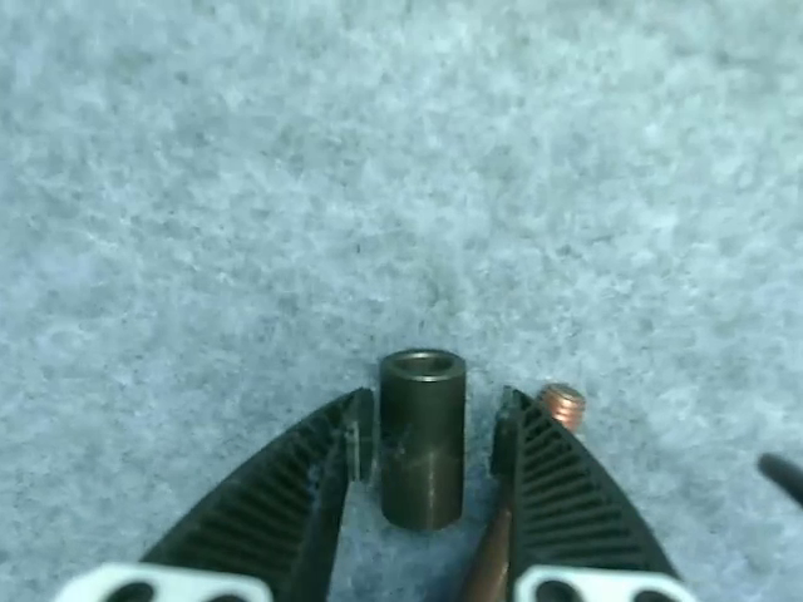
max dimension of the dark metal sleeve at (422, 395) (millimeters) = 37
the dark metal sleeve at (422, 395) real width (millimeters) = 16
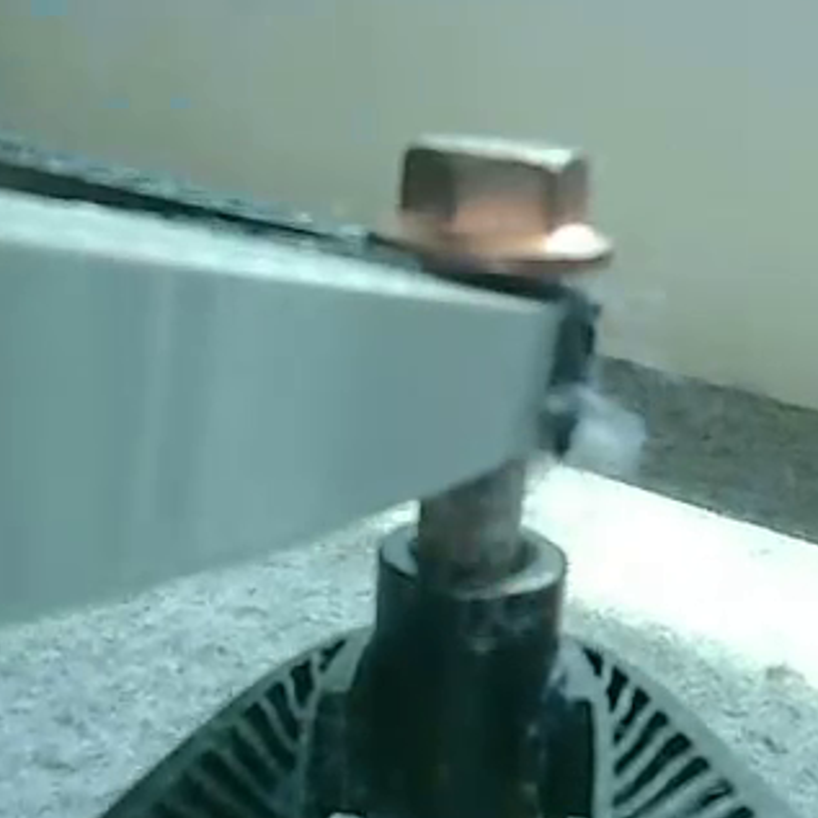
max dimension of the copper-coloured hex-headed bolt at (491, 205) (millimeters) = 16
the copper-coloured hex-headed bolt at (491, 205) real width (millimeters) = 10
